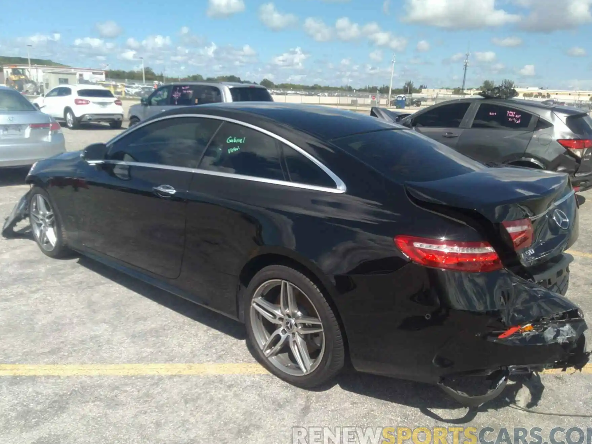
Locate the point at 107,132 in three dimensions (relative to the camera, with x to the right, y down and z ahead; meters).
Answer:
(-6.54, -3.10, 17.43)

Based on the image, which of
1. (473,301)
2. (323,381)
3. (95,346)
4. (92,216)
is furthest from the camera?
(92,216)

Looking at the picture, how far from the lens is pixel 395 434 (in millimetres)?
2678

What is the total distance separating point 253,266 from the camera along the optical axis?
10.4 ft

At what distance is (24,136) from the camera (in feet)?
26.8

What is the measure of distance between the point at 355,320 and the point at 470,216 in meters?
0.80

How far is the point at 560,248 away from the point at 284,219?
5.50 feet

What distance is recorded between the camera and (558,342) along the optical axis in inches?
99.8

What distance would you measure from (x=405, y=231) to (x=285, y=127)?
1.17 m

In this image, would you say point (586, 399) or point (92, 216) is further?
point (92, 216)

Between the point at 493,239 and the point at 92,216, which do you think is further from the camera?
the point at 92,216

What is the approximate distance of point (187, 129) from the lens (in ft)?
12.5

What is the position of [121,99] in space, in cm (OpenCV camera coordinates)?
(-1414, -993, 4075)

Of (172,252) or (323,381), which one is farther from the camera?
(172,252)

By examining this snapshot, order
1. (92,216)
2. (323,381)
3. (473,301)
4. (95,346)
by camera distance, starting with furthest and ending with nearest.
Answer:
(92,216)
(95,346)
(323,381)
(473,301)

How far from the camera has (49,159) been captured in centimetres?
502

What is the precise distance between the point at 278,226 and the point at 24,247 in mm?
3781

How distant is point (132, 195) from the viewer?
12.9 ft

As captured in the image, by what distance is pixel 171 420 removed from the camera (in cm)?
274

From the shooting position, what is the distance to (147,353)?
343cm

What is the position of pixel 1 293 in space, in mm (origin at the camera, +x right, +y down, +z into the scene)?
(-2493, 609, 4265)

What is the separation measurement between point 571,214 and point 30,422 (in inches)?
135

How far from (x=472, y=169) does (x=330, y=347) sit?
154cm
